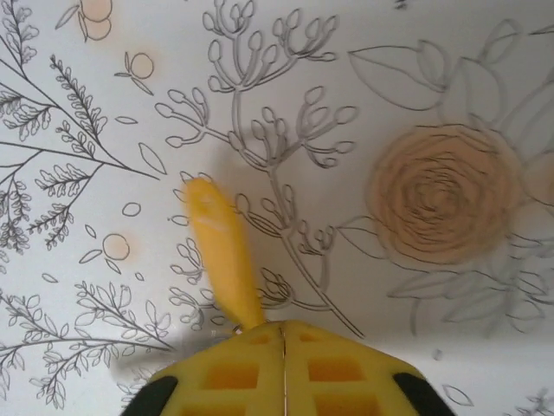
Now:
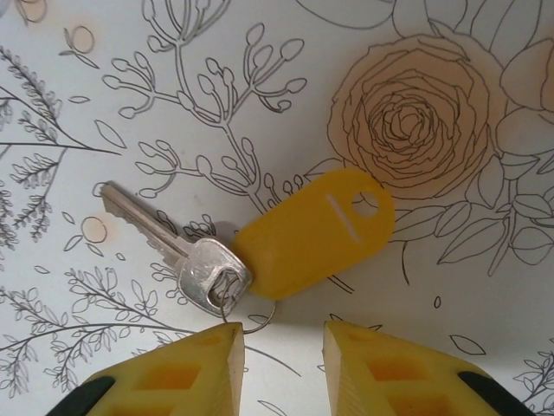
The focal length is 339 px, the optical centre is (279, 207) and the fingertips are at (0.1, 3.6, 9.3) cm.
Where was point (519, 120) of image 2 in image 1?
[530, 210]
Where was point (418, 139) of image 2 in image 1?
[444, 213]
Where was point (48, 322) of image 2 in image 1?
[46, 332]
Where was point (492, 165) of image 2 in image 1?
[503, 243]
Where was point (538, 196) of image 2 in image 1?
[537, 275]
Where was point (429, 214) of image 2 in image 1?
[443, 278]
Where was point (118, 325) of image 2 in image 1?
[123, 343]
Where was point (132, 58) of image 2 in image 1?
[189, 92]
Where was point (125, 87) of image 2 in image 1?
[176, 117]
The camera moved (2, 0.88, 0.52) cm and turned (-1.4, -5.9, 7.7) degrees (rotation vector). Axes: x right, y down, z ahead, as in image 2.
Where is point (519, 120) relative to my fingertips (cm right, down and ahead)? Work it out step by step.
In image 1: (530, 210)
Lens distortion: small
With the camera's turn undone = (530, 210) rotated by (1.4, 5.9, -7.7) degrees = (586, 162)
Shift in x = 586 − 519 = 67 px
Pixels from centre = 586 − 279 = 307 px
Depth = (focal length × move right − pixels from centre × move ahead) ÷ shift = (339 × 2 − 307 × 0.52) ÷ 67 = (678 − 159.64) ÷ 67 = 518.36 ÷ 67 = 7.7 cm
Right of the camera = (x − centre x) × depth ÷ focal length = (519 − 279) × 7.7 ÷ 339 = 5.5 cm
Down from the camera = (y − centre y) × depth ÷ focal length = (120 − 207) × 7.7 ÷ 339 = -2.0 cm
Offset = (right, down, depth) − fingertips = (5.5, -2.0, 7.7) − (0.1, 3.6, 9.3) = (5.4, -5.6, -1.6) cm
Between the fingers? no
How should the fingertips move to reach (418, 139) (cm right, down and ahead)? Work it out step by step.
In image 1: (444, 213)
Lens distortion: small
With the camera's turn undone = (444, 213) rotated by (1.4, 5.9, -7.7) degrees = (488, 179)
Shift in x = 488 − 418 = 70 px
Pixels from centre = 488 − 279 = 209 px
Depth = (focal length × move right − pixels from centre × move ahead) ÷ shift = (339 × 2 − 209 × 0.52) ÷ 70 = (678 − 108.68) ÷ 70 = 569.32 ÷ 70 = 8.1 cm
Right of the camera = (x − centre x) × depth ÷ focal length = (418 − 279) × 8.1 ÷ 339 = 3.3 cm
Down from the camera = (y − centre y) × depth ÷ focal length = (139 − 207) × 8.1 ÷ 339 = -1.6 cm
Offset = (right, down, depth) − fingertips = (3.3, -1.6, 8.1) − (0.1, 3.6, 9.3) = (3.2, -5.2, -1.2) cm
Between the fingers? no
